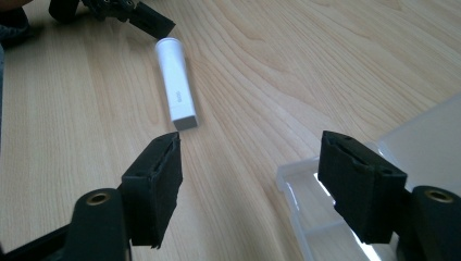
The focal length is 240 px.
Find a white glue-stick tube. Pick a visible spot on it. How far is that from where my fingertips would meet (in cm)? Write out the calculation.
Where the fingertips would meet: pixel (248, 144), depth ≈ 11.2 cm
White glue-stick tube: pixel (169, 46), depth ≈ 21.4 cm
Forward = object depth − fingertip depth = 21.4 − 11.2 = 10.2 cm
Right of the fingertips ≈ -6.4 cm
Down from the fingertips ≈ -8.3 cm
Distance = √(forward² + right² + down²) = √(10.2² + (-6.4)² + (-8.3)²) = 14.6 cm
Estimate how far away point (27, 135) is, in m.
0.201
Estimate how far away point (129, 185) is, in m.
0.065
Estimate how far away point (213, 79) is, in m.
0.222
